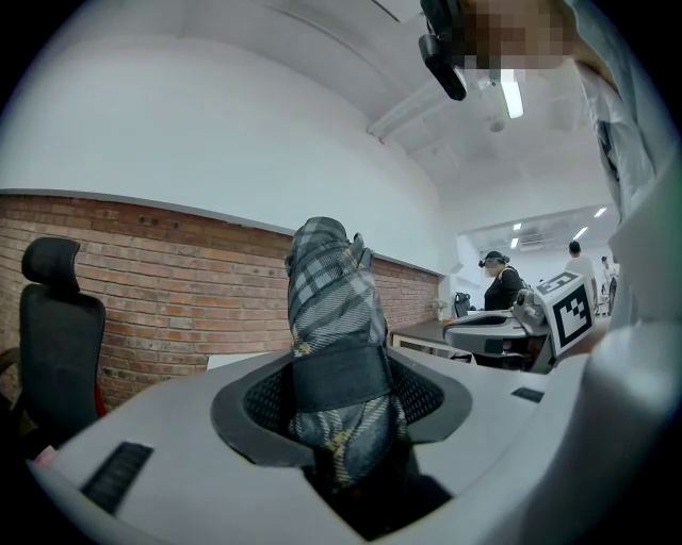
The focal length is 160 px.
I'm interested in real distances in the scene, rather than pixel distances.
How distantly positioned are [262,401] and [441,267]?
2.720 meters

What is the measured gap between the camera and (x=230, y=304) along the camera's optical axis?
0.792m

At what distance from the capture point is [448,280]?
7.983ft

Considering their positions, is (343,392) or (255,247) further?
(255,247)

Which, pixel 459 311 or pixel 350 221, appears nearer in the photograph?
pixel 350 221

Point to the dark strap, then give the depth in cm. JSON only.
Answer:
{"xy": [339, 376], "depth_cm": 8.1}

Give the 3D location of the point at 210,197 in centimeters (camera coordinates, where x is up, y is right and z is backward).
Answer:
(37.4, -65.4, -63.1)

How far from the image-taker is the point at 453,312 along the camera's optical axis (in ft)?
7.535

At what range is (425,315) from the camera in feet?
7.054

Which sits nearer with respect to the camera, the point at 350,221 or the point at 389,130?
the point at 350,221

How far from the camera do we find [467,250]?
309.7 centimetres

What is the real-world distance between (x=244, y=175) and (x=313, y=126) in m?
0.768

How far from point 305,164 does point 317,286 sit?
115.7cm

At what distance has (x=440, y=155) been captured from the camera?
6.743 ft

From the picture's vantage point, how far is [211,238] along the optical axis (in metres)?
0.754

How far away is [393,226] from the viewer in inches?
59.88

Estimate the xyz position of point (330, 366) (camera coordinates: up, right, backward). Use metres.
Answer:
(-0.053, -0.006, -0.083)

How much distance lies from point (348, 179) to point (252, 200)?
78.9 centimetres
